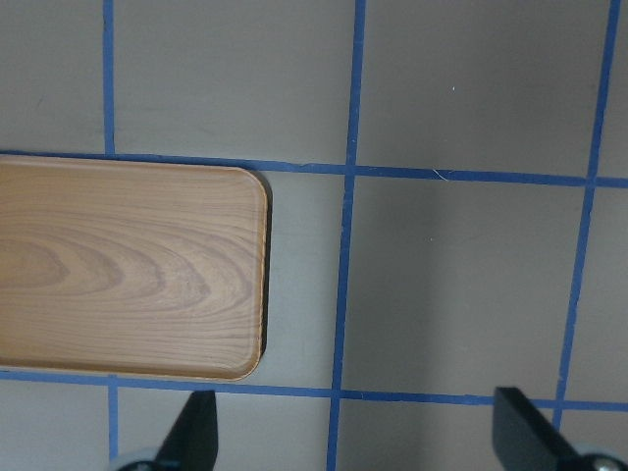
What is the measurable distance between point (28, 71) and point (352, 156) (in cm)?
33.6

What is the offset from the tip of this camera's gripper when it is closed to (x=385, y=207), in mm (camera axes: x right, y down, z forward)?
(58, -88, 309)

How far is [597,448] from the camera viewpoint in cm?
50.4

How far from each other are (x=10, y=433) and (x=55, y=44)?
42.6 centimetres

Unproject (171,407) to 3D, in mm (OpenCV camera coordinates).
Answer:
(-161, 189, 503)

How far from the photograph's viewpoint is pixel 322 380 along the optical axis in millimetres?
497

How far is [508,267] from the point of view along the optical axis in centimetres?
47.6

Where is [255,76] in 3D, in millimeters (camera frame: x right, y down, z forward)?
(-61, -160, 453)

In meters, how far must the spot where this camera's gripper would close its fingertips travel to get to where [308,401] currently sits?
0.362

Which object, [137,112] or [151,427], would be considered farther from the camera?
[151,427]

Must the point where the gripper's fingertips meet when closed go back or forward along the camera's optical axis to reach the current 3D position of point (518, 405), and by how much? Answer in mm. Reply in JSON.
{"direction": "back", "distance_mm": 29}

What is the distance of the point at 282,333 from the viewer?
0.489 metres

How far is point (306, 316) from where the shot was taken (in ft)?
1.597

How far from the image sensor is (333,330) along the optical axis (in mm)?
488

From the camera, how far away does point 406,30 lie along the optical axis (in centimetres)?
44.4

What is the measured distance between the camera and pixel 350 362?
49.3 centimetres

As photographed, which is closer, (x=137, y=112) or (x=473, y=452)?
(x=137, y=112)

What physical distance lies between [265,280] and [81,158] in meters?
0.226

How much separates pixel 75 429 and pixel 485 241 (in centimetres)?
49.4

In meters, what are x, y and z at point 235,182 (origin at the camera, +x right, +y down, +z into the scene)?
(-0.082, -0.056, 0.465)

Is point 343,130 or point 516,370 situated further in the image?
point 516,370

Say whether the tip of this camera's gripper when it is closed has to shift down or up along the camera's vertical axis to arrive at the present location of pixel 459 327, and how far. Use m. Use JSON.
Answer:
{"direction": "down", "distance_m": 0.039}

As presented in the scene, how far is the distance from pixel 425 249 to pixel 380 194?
7.5cm

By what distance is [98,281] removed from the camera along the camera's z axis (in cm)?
48.2

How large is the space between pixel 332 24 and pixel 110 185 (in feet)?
0.907
